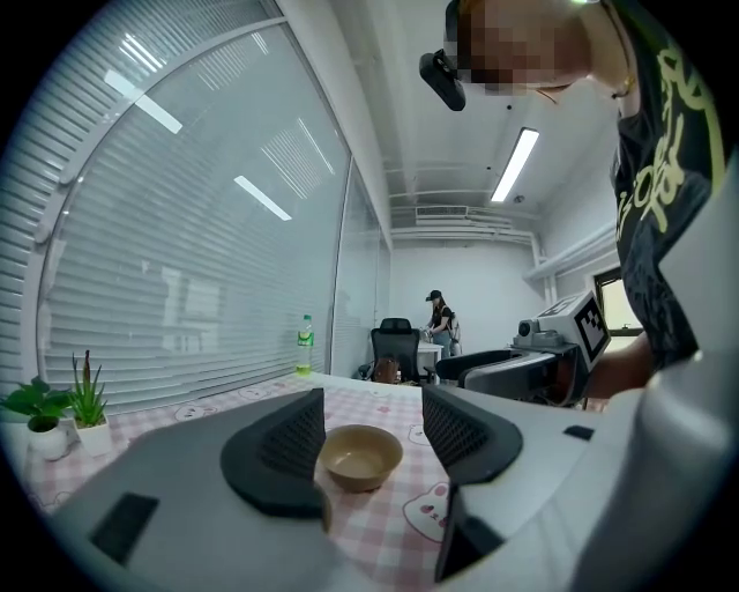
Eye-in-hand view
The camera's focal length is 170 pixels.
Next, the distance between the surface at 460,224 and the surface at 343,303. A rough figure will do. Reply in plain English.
About 279 cm, straight-line.

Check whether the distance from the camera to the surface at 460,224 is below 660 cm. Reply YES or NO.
YES

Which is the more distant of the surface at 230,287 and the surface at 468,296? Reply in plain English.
The surface at 468,296 is the farther one.

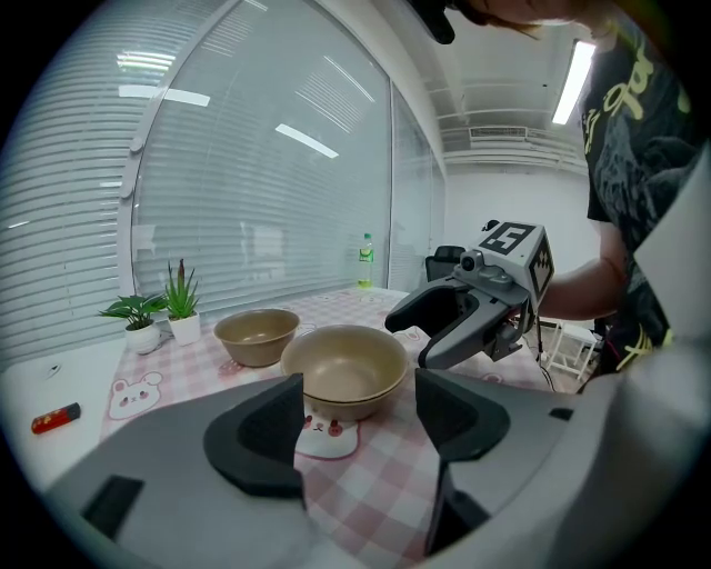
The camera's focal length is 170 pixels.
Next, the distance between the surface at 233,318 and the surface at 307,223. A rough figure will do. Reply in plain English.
About 41 cm, straight-line.

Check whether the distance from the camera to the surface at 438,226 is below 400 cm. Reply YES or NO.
YES

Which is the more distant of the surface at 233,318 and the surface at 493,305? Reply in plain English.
The surface at 233,318 is the farther one.

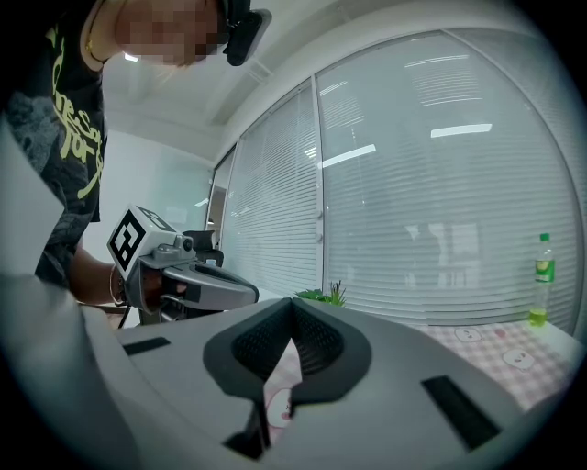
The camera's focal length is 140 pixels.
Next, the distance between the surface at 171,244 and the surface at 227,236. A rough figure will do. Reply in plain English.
About 111 cm, straight-line.

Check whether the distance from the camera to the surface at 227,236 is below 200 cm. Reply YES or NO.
YES

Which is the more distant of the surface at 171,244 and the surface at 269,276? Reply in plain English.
The surface at 269,276 is the farther one.

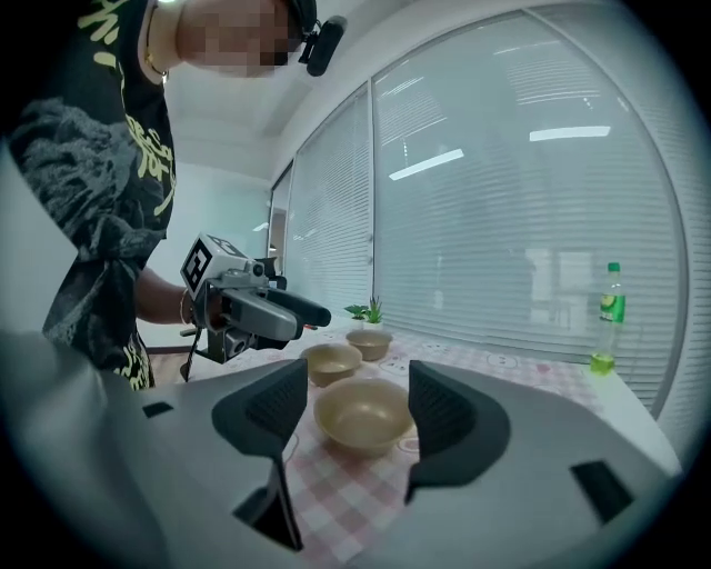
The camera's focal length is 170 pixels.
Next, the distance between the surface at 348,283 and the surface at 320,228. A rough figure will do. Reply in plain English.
About 46 cm, straight-line.

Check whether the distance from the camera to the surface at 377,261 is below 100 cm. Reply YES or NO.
YES

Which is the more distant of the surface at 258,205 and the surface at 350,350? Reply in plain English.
The surface at 258,205 is the farther one.

